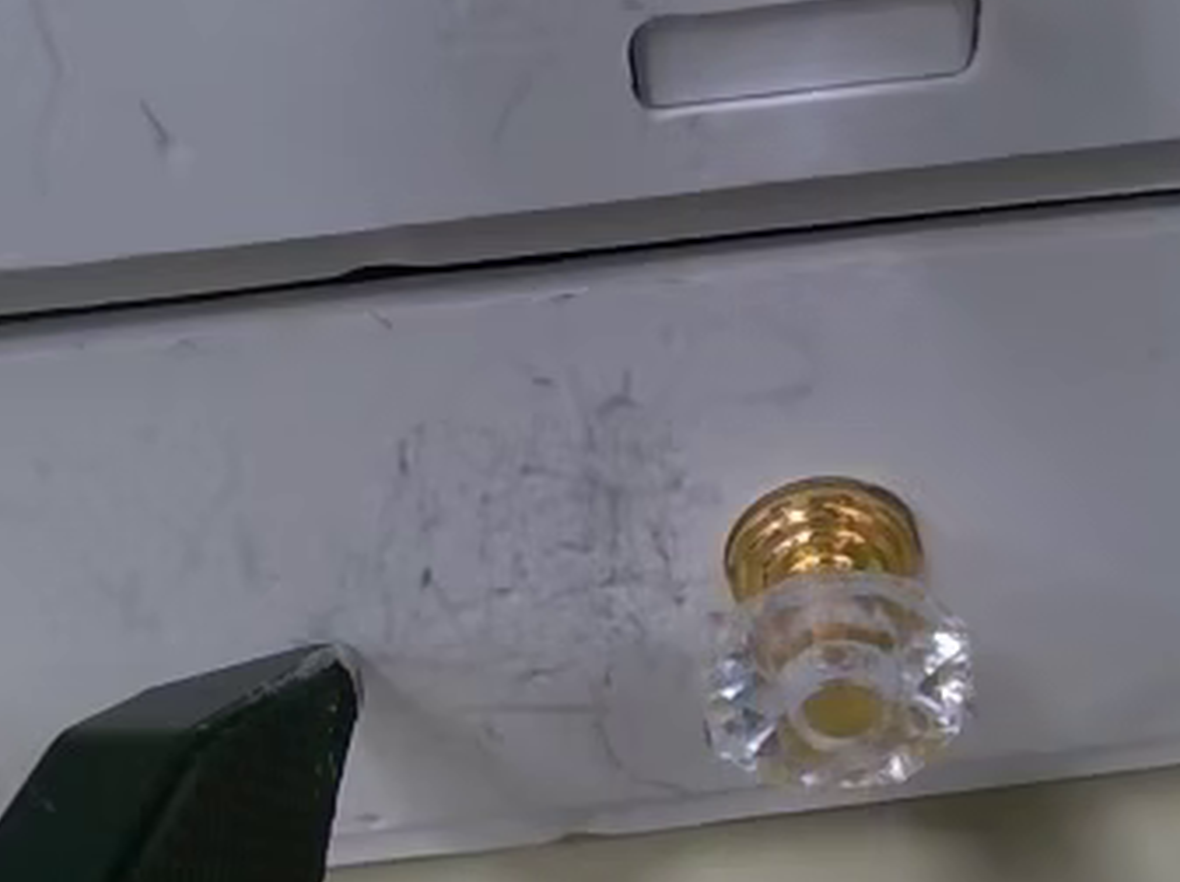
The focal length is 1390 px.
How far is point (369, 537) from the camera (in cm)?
9.3
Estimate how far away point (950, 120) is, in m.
0.08
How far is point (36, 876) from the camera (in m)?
0.07
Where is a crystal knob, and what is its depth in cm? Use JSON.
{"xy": [835, 666], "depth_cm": 8.4}
